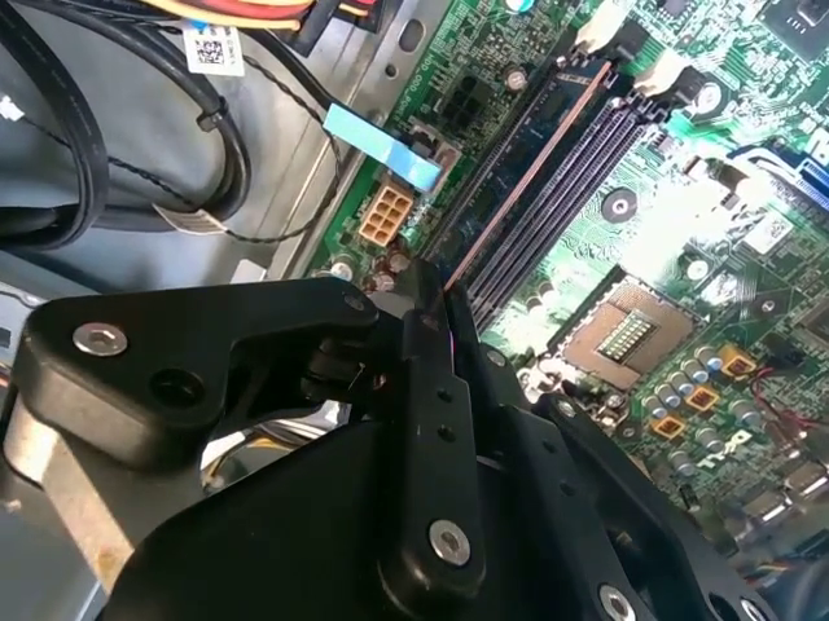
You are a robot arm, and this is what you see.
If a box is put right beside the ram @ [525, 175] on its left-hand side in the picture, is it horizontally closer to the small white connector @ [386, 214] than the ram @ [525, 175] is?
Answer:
yes
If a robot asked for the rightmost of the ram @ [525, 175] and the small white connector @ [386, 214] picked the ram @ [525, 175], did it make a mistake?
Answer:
no
